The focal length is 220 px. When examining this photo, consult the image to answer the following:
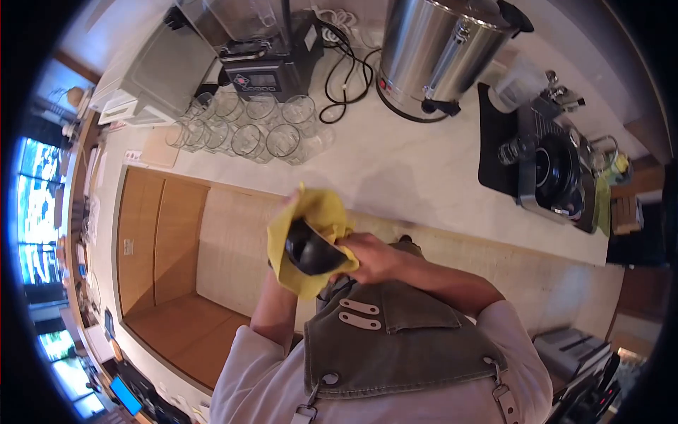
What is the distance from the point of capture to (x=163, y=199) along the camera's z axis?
39.72 inches

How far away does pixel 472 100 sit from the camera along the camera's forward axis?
22.73 inches

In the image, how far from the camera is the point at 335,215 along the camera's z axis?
0.31m

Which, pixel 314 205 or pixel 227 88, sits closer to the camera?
pixel 314 205

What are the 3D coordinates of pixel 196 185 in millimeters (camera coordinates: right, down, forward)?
(-1081, -199, 1270)

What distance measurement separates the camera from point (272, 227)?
0.26 metres

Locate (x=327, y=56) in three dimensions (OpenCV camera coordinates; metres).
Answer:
(-0.067, -0.524, 0.587)

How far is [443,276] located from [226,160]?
0.66m

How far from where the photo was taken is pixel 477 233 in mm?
559

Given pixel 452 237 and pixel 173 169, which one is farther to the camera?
pixel 452 237

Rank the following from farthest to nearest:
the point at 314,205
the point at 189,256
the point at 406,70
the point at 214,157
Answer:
1. the point at 189,256
2. the point at 214,157
3. the point at 406,70
4. the point at 314,205

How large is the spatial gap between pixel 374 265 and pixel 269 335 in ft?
0.79

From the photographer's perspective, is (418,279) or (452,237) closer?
(418,279)

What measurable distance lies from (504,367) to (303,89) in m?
0.73

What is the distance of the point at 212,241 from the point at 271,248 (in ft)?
5.39

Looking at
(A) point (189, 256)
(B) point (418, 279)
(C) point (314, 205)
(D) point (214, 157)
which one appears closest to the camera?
(C) point (314, 205)

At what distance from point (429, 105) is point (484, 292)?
0.39m

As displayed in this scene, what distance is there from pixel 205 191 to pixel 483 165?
177.8 centimetres

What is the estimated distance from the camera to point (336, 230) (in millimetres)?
299

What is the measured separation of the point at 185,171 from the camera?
61.1 centimetres

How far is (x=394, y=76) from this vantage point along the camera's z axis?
1.559 ft

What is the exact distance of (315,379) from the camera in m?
0.18

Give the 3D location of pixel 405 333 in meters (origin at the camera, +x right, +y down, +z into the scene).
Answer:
(0.079, 0.164, 0.258)
